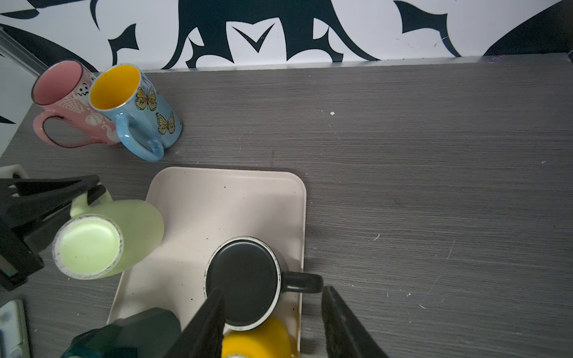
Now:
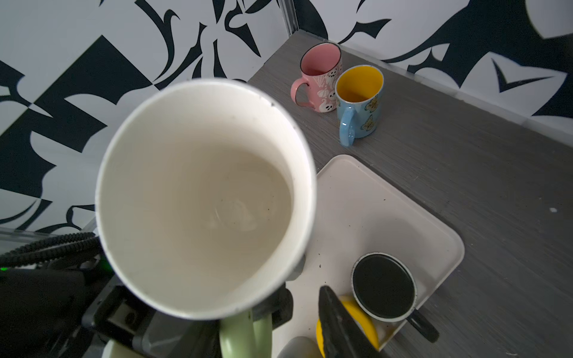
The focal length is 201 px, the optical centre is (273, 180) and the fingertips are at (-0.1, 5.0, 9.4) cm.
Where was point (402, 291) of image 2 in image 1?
[261, 266]
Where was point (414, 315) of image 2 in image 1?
[288, 280]
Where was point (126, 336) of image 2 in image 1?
out of view
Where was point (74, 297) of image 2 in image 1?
out of view
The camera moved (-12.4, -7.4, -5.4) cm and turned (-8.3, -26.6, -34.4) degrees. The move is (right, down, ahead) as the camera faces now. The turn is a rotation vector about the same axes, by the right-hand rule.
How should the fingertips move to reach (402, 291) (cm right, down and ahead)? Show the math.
Match in image 1: (261, 266)
Lens distortion: small
Corrected for the turn = (261, 266) rotated by (8.3, 26.6, 34.4) degrees = (312, 242)
Shift in x = 312 - 402 = -90 px
Pixels from centre = 312 - 273 = 39 px
Depth = (focal length * move right - pixels from centre * move ahead) / shift = (201 * (-12.4) - 39 * (-5.4)) / (-90) = (-2492.4 - (-210.6)) / (-90) = -2281.8 / (-90) = 25.4 cm
Right of the camera: about 16.5 cm
Down from the camera: about 13.2 cm
From the fingertips = (right, down, depth) - fingertips = (16.5, 13.2, 25.4) - (-0.1, 5.0, 9.4) = (16.6, 8.2, 16.0) cm
Would the fingertips close on that exact spot? no
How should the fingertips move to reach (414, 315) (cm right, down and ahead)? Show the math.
Match in image 1: (288, 280)
Lens distortion: small
Corrected for the turn = (288, 280) rotated by (8.3, 26.6, 34.4) degrees = (326, 272)
Shift in x = 326 - 414 = -88 px
Pixels from centre = 326 - 273 = 53 px
Depth = (focal length * move right - pixels from centre * move ahead) / shift = (201 * (-12.4) - 53 * (-5.4)) / (-88) = (-2492.4 - (-286.2)) / (-88) = -2206.2 / (-88) = 25.1 cm
Right of the camera: about 17.8 cm
Down from the camera: about 15.8 cm
From the fingertips = (right, down, depth) - fingertips = (17.8, 15.8, 25.1) - (-0.1, 5.0, 9.4) = (17.9, 10.8, 15.7) cm
Would the fingertips close on that exact spot? no
